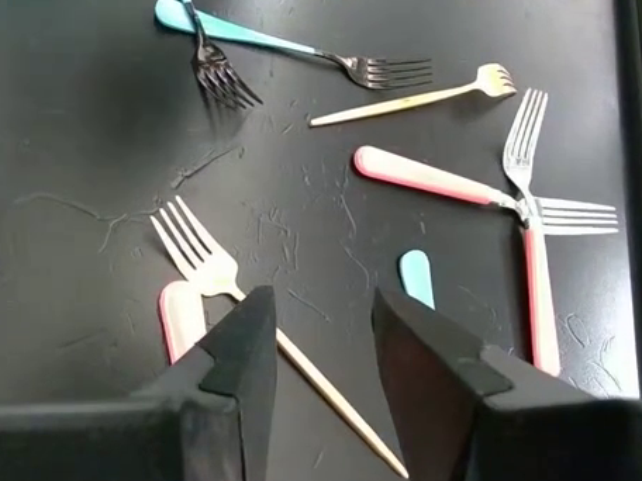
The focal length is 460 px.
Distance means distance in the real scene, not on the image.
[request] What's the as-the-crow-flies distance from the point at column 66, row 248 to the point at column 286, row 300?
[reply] 108 mm
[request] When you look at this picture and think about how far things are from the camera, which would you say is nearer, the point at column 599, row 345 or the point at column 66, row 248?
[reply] The point at column 66, row 248 is the nearer one.
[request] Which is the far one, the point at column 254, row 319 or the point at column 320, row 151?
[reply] The point at column 320, row 151 is farther.
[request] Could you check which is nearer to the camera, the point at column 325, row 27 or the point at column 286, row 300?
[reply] The point at column 286, row 300 sits closer.
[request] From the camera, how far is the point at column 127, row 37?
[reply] That's 233 mm.
